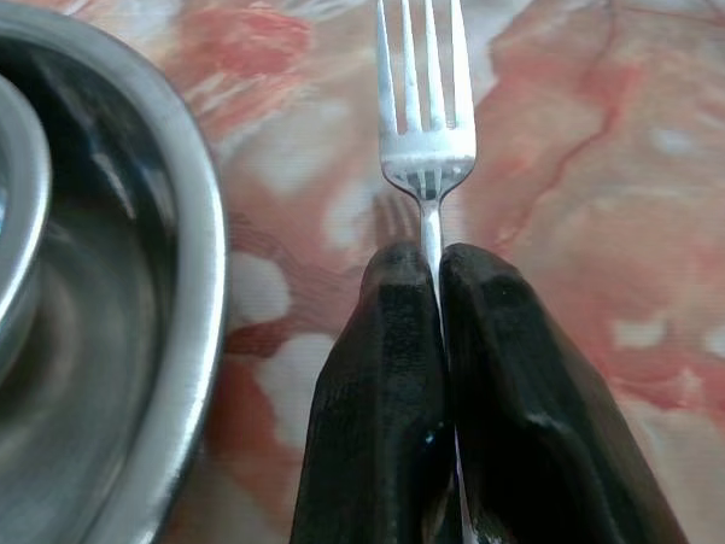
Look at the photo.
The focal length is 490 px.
Guess how far the fork @ (x=428, y=147) is from the lens. (in millimeters)

127 millimeters.

How far is the point at (x=12, y=18) from where the picture was taken? (in millimeters)

118 millimeters.

I'm trying to tell which is farther from the camera, the point at (x=123, y=381) or the point at (x=449, y=281).

The point at (x=123, y=381).

Which is closer: the point at (x=157, y=328), the point at (x=191, y=410)?

The point at (x=191, y=410).

What's the z-distance of the point at (x=249, y=431) from the camera? (in millimeters)

112 millimeters.

Distance between the fork @ (x=428, y=147) and the point at (x=249, y=431) please
(in millimeters)

84 millimeters.

